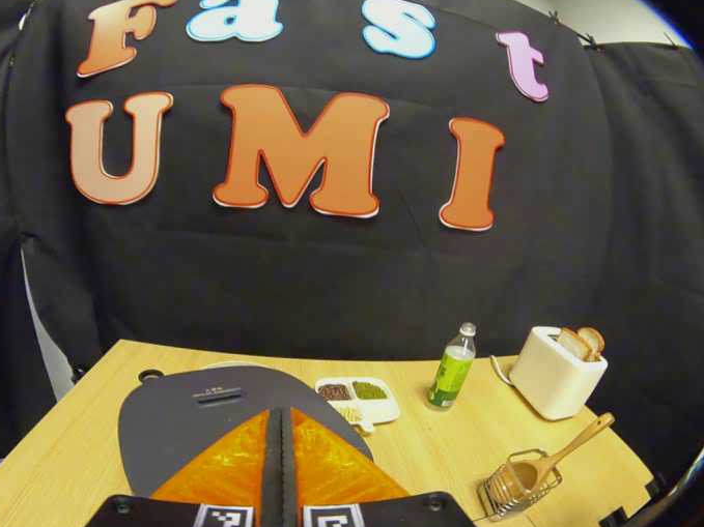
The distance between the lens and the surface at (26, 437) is 26.5 centimetres.
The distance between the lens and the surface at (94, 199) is 61.7 centimetres.
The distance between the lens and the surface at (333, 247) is 73.9 centimetres.
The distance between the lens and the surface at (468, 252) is 80.2 centimetres.
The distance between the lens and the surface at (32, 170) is 54.6 centimetres.
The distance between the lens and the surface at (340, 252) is 74.4 centimetres.
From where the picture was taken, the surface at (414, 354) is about 86.9 centimetres away.
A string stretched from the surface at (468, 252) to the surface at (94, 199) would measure 94.3 centimetres.
